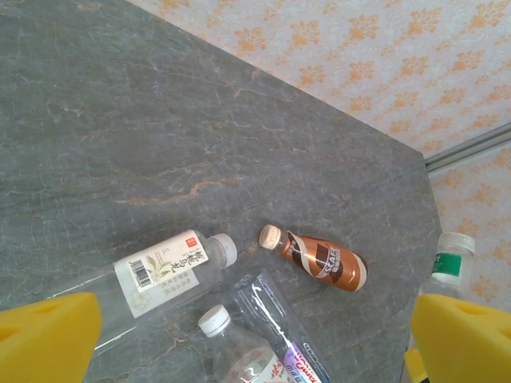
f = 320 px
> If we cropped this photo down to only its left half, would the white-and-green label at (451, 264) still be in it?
no
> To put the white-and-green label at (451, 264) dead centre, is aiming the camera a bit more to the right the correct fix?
yes
